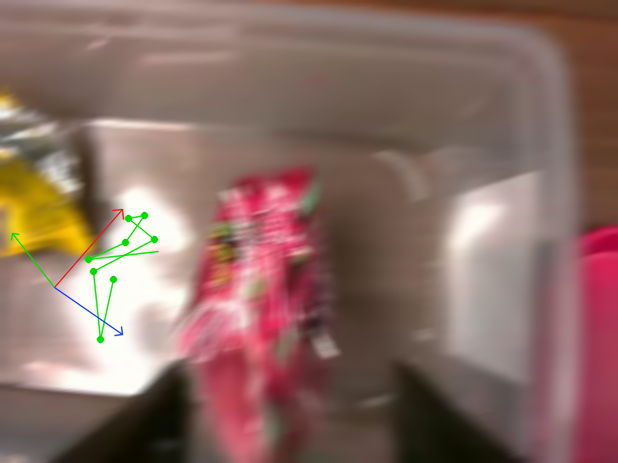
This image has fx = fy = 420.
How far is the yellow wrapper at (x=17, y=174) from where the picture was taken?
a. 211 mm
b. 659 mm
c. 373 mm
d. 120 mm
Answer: a
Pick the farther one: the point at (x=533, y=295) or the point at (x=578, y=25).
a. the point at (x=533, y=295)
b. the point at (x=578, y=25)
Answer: b
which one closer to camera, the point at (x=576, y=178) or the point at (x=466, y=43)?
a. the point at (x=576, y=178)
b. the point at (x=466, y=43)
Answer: b
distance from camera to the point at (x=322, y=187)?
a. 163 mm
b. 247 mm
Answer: b
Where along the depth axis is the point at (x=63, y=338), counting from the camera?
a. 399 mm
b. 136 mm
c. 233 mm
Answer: c
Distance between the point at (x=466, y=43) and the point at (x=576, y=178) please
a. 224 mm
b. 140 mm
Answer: b
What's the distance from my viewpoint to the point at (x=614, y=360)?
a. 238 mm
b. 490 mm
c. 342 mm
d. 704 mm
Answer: a
